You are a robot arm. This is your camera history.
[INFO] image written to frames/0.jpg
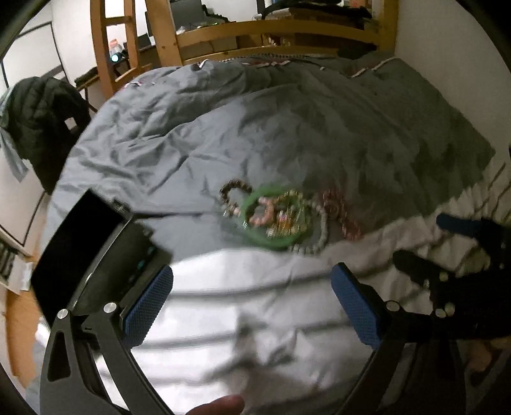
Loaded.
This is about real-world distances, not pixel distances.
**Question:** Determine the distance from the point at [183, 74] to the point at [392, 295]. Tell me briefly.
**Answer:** approx 48.8 centimeters

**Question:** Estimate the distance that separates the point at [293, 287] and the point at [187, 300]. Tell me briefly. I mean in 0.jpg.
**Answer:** They're about 10.2 centimeters apart.

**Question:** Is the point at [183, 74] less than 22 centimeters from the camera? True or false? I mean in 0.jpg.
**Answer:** False.

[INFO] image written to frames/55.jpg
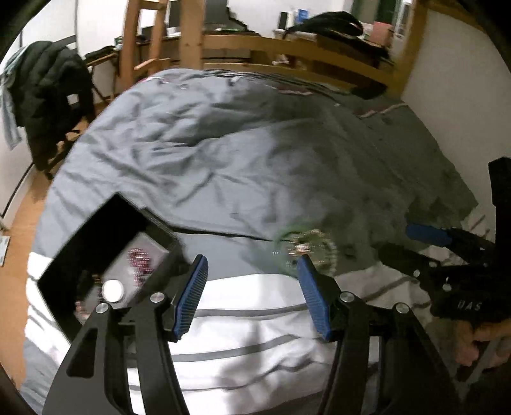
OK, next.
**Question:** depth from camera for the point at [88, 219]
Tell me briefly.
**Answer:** Depth: 17.2 centimeters.

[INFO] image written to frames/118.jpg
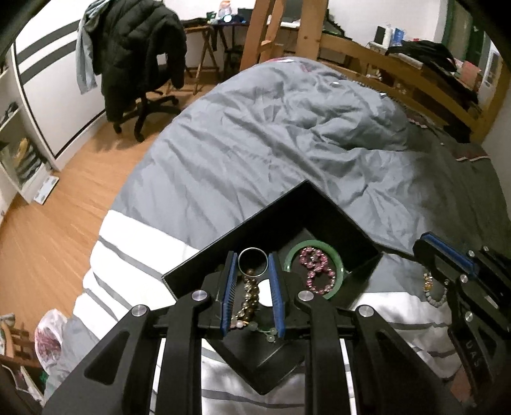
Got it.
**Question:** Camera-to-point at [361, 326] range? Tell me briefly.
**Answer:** Roughly 5.7 centimeters from the viewpoint.

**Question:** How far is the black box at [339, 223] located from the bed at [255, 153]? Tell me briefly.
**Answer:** roughly 15.6 centimeters

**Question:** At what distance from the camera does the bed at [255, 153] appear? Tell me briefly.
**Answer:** About 28.1 centimeters.

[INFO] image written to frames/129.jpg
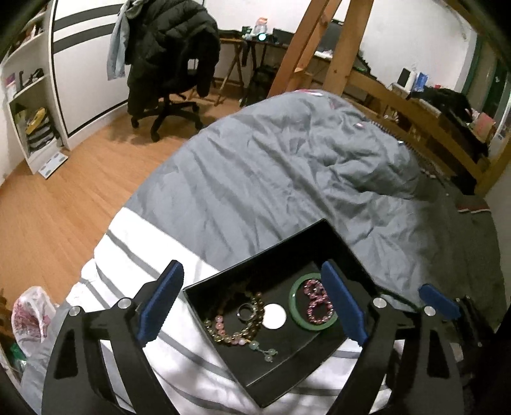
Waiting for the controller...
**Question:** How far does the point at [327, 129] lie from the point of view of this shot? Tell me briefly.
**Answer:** The camera is 37.7 centimeters from the point at [327, 129].

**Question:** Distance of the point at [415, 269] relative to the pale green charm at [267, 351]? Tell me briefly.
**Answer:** Around 29.2 centimeters, point to point.

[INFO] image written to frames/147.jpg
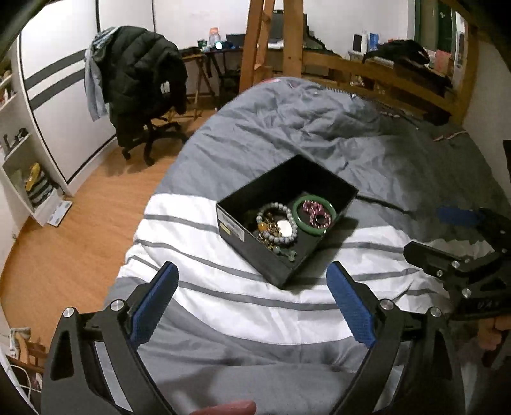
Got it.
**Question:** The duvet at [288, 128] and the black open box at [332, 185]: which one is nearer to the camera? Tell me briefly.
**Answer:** the black open box

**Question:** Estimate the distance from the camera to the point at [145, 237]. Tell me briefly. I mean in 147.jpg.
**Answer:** Looks like 29.5 centimeters.

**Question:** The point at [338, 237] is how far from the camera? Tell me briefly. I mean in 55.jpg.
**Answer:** I'd say 27.7 centimeters.

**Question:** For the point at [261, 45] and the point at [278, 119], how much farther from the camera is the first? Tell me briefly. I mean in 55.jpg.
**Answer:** Around 21.4 centimeters, I think.

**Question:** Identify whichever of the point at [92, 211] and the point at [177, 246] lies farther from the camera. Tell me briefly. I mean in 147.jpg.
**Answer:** It's the point at [92, 211].

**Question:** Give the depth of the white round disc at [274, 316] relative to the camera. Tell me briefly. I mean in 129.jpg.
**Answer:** It's 19.5 centimeters away.

